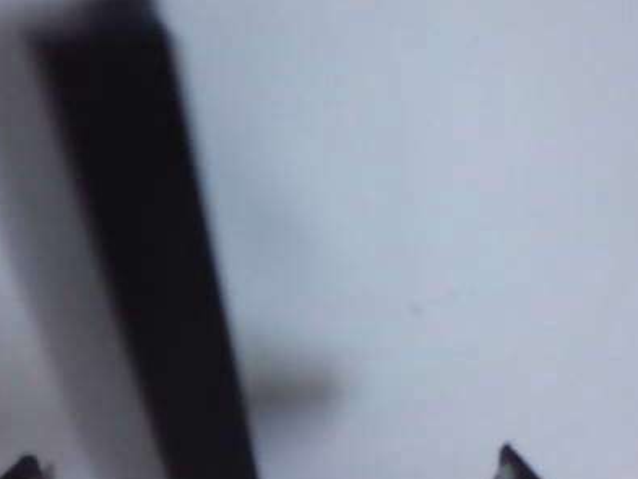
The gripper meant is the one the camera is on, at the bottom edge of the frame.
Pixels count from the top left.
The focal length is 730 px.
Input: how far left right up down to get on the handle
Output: 0.019 m to the left and 0.014 m up
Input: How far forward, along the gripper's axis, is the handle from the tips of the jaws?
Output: 0.024 m
